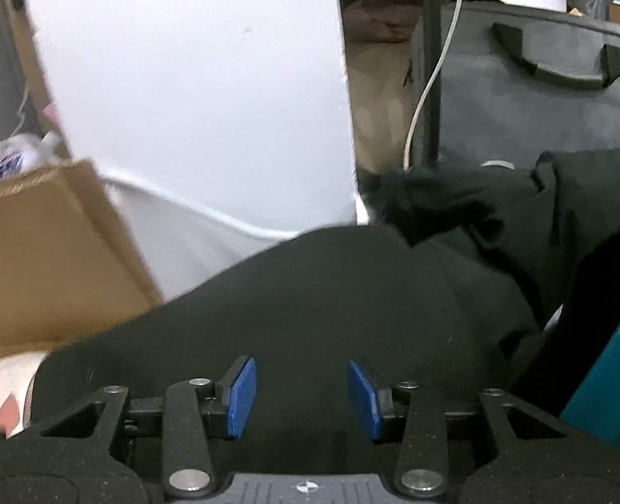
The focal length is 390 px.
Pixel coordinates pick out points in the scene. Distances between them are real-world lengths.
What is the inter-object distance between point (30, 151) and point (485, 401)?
438 mm

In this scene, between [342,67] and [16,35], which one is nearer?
[342,67]

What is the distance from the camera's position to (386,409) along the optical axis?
3.47 inches

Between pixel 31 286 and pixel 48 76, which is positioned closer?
pixel 48 76

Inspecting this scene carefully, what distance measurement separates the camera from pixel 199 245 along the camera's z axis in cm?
34.3

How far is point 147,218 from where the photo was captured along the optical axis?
1.060 feet

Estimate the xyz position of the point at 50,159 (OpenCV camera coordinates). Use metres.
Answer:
(-0.235, -0.088, 0.297)

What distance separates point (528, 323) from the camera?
0.264m

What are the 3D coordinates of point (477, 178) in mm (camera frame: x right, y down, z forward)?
(133, -60, 292)

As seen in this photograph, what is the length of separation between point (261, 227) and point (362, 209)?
0.090 meters

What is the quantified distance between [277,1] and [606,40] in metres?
0.424

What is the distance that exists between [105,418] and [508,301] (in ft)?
0.911

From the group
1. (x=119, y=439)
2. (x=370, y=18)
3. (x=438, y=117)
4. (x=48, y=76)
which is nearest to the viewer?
(x=119, y=439)

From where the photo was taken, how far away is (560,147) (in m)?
0.417

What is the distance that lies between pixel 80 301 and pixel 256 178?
0.217m

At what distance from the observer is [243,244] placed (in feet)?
1.119

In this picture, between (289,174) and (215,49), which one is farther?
(289,174)

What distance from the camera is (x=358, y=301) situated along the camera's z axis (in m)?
0.247

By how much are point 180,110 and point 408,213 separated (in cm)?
19.5

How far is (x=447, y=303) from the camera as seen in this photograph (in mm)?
252

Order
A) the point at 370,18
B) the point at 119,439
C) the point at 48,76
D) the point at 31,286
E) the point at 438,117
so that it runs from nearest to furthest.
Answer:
the point at 119,439
the point at 48,76
the point at 31,286
the point at 438,117
the point at 370,18

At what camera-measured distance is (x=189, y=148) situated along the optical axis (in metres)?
0.295

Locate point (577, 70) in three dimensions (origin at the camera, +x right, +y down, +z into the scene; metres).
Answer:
(0.329, -0.228, 0.367)
